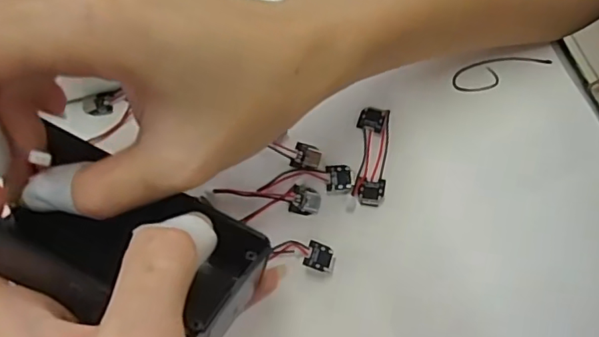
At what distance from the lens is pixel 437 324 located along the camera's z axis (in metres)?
0.219

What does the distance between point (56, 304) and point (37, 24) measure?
7.7 cm

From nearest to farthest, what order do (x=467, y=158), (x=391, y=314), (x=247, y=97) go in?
(x=247, y=97) → (x=391, y=314) → (x=467, y=158)

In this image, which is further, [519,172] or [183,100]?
[519,172]

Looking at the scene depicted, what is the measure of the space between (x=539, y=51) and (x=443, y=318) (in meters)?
0.152

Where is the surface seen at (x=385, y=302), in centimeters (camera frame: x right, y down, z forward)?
(3.8, 5.9, 22.7)

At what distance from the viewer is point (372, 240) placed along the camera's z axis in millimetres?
240

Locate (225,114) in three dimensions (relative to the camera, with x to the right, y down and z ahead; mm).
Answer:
(-22, -17, 173)

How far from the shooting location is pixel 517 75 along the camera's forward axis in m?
0.265

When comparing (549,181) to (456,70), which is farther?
(456,70)

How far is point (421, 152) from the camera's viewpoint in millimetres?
251

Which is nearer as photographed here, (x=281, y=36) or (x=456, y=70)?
(x=281, y=36)

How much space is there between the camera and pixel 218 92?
6.69 inches

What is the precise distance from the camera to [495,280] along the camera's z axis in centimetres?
22.2

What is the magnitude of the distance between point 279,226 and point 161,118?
0.095m

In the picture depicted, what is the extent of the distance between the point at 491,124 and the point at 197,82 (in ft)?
0.501

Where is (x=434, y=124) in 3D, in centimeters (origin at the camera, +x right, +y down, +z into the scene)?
(6.7, -2.2, 25.6)

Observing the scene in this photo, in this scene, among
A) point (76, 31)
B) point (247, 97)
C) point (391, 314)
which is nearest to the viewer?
point (76, 31)

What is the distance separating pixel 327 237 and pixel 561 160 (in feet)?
0.394

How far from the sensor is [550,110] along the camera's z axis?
25.6 centimetres

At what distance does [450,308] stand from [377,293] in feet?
0.107

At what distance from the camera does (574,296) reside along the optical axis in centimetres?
21.3
